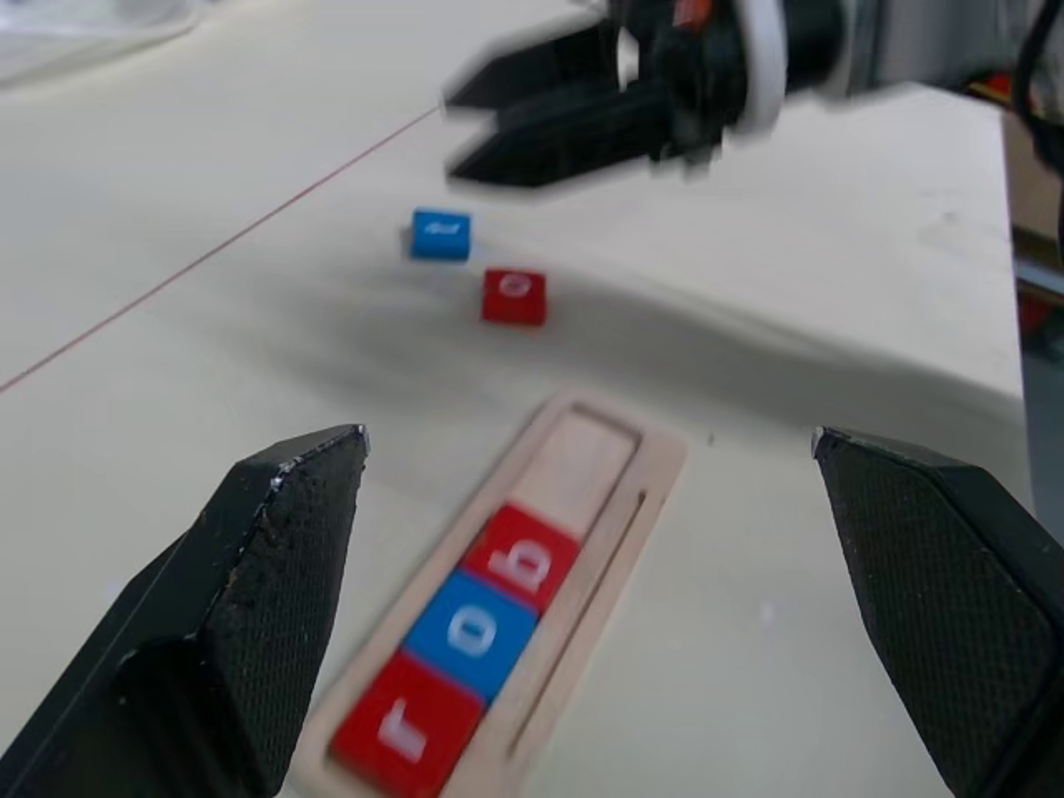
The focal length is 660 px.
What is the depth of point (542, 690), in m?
0.192
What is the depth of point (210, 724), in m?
0.061
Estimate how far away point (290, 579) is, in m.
0.073
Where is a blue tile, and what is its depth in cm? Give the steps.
Location: (439, 235)
Endpoints: (413, 233), (469, 237)
Size in the image = sqrt((469 - 413)^2 + (237 - 233)^2) = 56 px
Real size: about 2.8 cm
Depth = focal length * real size / size in the image = 660 * 2.8 / 56 = 33.0 cm
